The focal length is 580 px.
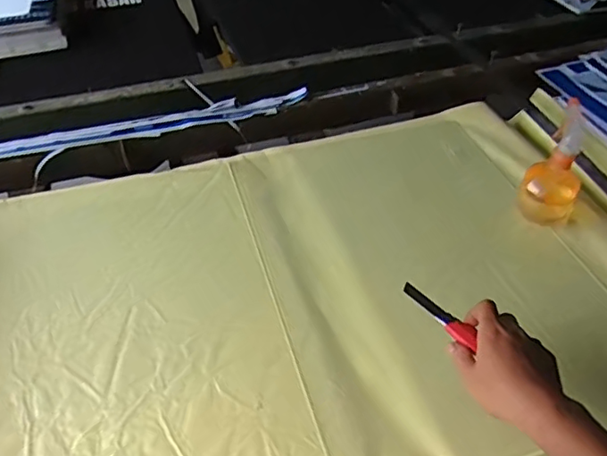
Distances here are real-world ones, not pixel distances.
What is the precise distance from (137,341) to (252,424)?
0.18 m

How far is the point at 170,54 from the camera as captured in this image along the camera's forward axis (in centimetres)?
133.3

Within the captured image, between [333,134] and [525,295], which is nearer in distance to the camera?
[525,295]

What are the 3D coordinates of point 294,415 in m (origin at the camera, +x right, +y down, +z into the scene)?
(-0.010, 0.204, 0.635)

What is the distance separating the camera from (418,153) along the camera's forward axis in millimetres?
959

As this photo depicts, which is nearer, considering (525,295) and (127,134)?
(525,295)

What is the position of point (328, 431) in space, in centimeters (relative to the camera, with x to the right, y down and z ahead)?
(2.7, 21.7, 62.0)

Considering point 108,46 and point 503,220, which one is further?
point 108,46

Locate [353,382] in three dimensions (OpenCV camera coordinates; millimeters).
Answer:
(58, 178, 670)

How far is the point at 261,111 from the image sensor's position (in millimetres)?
1017

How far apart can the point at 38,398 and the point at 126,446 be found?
12.3cm

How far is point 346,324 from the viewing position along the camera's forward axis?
73.0 cm

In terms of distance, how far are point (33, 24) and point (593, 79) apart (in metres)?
1.09

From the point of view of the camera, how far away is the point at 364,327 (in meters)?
0.73

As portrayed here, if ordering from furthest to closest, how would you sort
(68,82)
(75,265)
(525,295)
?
1. (68,82)
2. (75,265)
3. (525,295)

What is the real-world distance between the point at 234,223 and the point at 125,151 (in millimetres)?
244

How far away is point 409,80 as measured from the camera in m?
1.06

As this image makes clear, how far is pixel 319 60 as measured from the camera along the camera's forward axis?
3.611ft

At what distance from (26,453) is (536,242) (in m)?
0.68

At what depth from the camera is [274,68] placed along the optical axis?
112.0 centimetres

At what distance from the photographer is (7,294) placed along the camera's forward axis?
30.81 inches

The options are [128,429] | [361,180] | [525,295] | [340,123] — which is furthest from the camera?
[340,123]

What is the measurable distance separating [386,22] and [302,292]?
914mm
